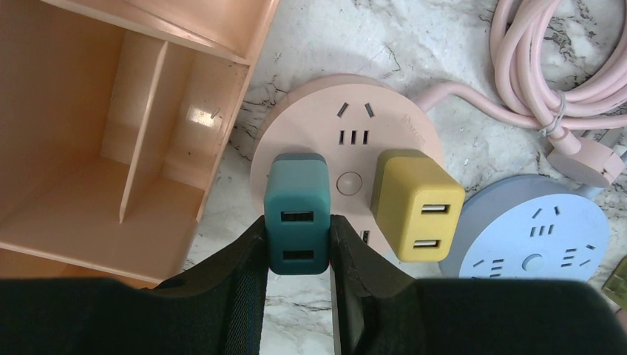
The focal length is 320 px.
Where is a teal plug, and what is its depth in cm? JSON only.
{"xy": [296, 200], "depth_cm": 12.1}
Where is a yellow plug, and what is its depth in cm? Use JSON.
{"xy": [418, 195], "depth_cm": 13.1}
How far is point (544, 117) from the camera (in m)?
0.183
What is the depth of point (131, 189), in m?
0.130
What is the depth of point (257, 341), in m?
0.106
